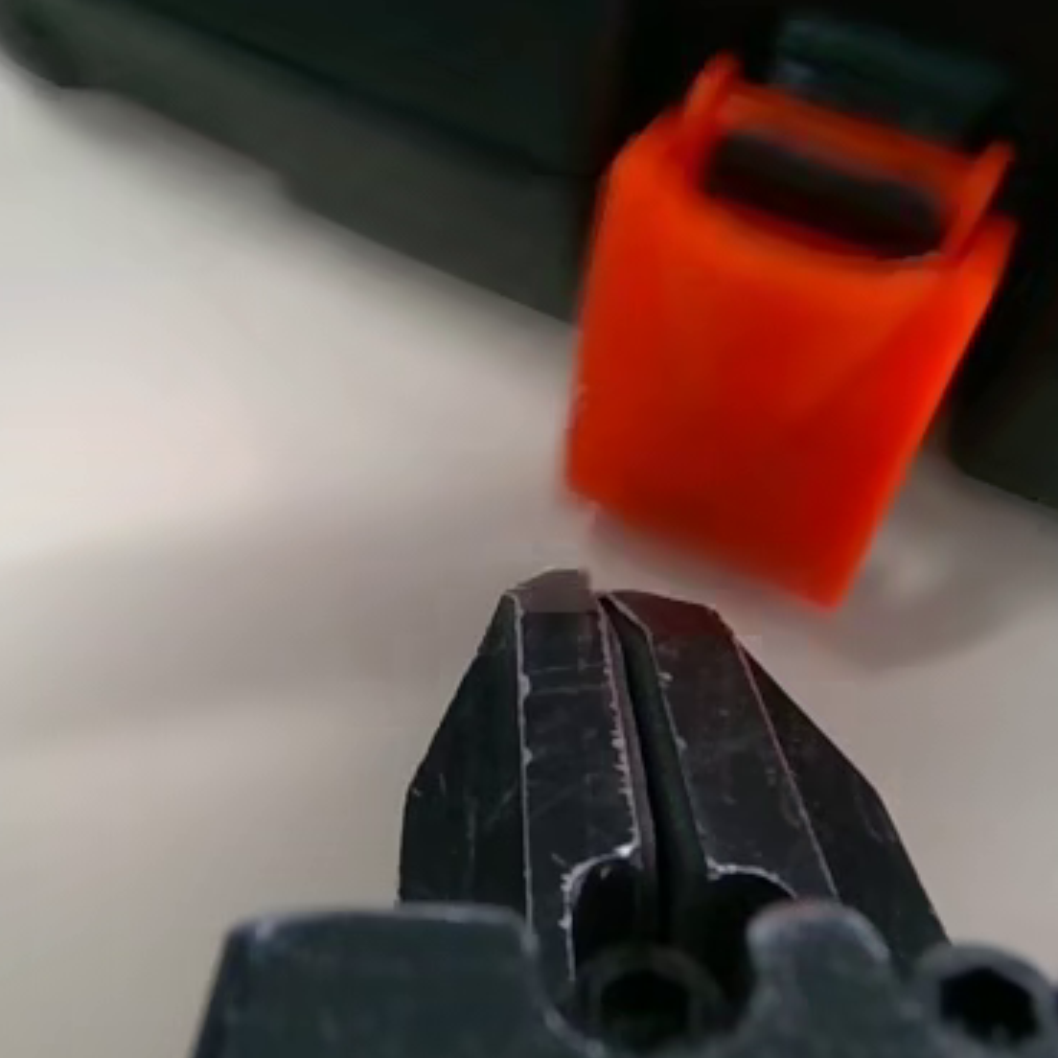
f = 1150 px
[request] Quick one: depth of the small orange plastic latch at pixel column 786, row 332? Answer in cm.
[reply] 7.9 cm
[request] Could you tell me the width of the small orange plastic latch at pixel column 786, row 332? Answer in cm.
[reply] 2.8 cm
